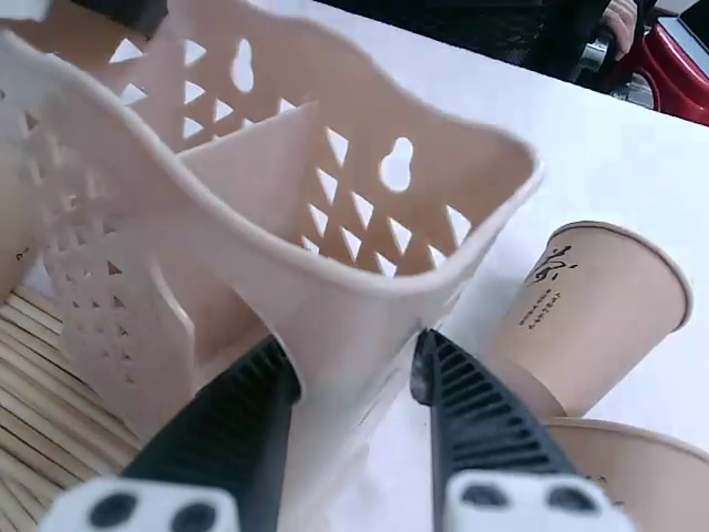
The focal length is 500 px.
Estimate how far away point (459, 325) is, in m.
0.30
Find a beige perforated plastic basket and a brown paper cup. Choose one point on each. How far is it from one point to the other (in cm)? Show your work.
Beige perforated plastic basket: at (328, 227), depth ≈ 23.4 cm
Brown paper cup: at (604, 294), depth ≈ 24.5 cm
Offset across the image ≈ 13.7 cm
Depth offset = 24.5 − 23.4 = 1.1 cm
Distance = √(offset across the image² + depth offset²) = √(13.7² + 1.1²) = 13.7 cm
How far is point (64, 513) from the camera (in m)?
0.07
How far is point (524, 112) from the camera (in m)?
0.39
